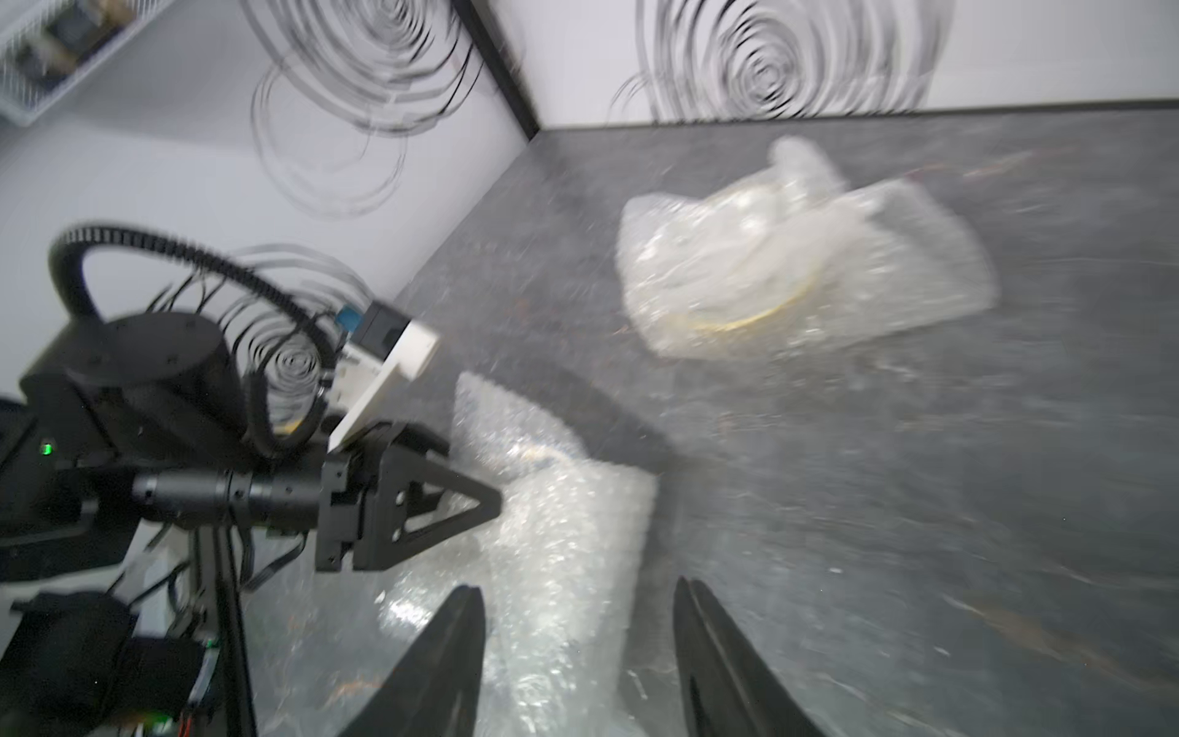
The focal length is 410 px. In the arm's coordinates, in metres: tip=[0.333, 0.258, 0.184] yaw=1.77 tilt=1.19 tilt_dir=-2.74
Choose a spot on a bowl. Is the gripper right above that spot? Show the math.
Bowl: at (752, 316)
Going straight down, the gripper lands at: (729, 670)
Offset right in the image: about 0.060 m
Offset up in the image: about 0.164 m
Image right, in the arm's axes = (cos(yaw), sin(yaw)) = (cos(1.77), sin(1.77)) = (-0.198, 0.980)
Image up, in the arm's axes = (-sin(yaw), cos(yaw)) = (-0.980, -0.198)
Move = offset right * image right + offset up * image up = 0.060 * (-0.198, 0.980) + 0.164 * (-0.980, -0.198) = (-0.173, 0.026) m
Target = tip + move = (0.333, 0.258) + (-0.173, 0.026) = (0.160, 0.284) m
Length of the move = sqrt((-0.173)^2 + 0.026^2) = 0.175 m
Lined up (within 0.02 m)? 0.175 >= 0.02, so no
